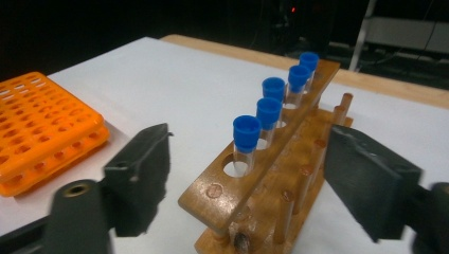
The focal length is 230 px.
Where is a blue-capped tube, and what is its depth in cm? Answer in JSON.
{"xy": [247, 124], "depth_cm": 13.8}
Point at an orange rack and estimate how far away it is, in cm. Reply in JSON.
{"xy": [53, 129], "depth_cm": 27.4}
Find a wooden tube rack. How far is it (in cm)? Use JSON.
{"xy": [236, 203], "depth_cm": 13.9}
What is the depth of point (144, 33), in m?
1.212
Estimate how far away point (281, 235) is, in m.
0.177
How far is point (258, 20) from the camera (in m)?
1.552
